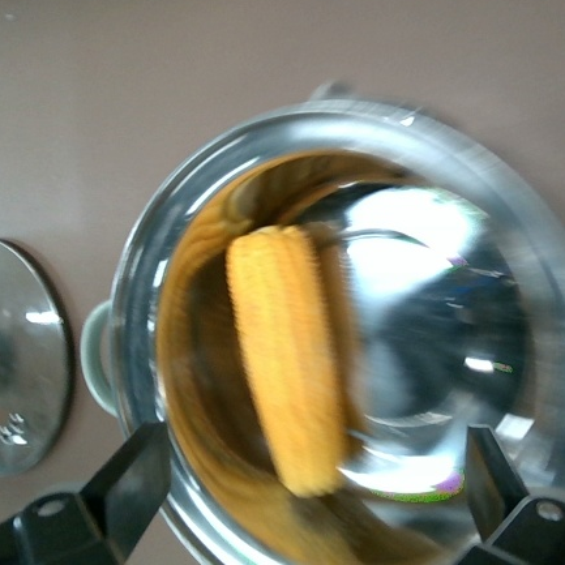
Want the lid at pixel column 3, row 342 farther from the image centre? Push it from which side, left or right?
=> right
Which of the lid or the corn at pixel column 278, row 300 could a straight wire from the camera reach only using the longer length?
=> the lid
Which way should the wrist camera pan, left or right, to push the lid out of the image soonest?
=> right
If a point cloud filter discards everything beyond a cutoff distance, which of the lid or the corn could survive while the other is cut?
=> the corn
